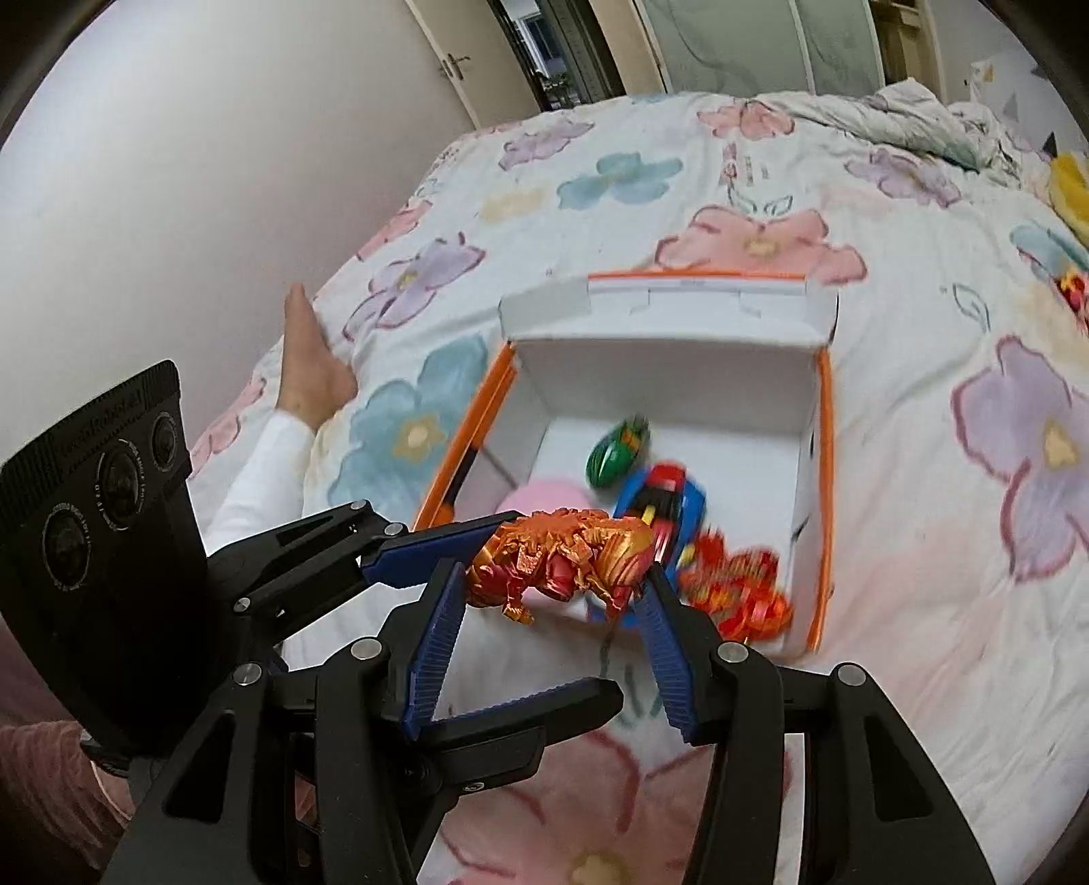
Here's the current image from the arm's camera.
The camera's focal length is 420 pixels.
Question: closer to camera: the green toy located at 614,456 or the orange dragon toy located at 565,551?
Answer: orange dragon toy

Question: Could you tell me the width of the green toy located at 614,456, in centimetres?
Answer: 2.9

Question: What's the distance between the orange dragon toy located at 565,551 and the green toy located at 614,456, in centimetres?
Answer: 16.6

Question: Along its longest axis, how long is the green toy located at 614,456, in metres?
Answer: 0.059

